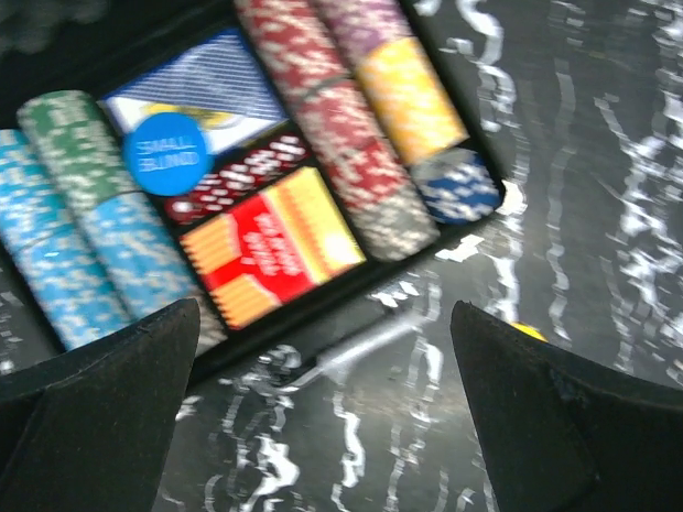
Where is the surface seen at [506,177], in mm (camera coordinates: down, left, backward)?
(-47, -100, -263)

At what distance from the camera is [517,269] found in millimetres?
302

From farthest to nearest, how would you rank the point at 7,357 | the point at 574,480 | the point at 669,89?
the point at 669,89 → the point at 7,357 → the point at 574,480

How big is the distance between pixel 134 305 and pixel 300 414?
0.132 metres

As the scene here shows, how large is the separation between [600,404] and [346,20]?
0.244 meters

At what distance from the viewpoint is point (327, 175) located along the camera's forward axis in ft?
0.875

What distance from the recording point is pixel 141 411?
0.104 m

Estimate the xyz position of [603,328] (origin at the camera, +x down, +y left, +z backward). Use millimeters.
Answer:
(51, -185, -307)

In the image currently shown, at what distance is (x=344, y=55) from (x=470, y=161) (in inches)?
3.94

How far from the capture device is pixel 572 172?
303mm

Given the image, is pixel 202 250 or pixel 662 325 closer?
pixel 202 250

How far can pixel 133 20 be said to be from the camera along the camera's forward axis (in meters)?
0.242

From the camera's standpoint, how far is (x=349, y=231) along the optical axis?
269 millimetres

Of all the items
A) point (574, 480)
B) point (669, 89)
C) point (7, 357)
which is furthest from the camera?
point (669, 89)

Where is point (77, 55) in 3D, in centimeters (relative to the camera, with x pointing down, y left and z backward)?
(-11.5, 15.1, -24.1)

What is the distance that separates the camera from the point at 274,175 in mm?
266

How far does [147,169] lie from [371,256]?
144mm

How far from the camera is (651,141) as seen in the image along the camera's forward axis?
0.306 metres

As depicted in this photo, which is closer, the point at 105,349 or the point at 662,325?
the point at 105,349

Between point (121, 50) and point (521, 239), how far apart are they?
27.9cm

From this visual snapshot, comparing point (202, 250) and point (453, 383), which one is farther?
point (453, 383)

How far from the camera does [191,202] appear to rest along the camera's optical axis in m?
0.261

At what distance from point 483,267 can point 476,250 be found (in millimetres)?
12
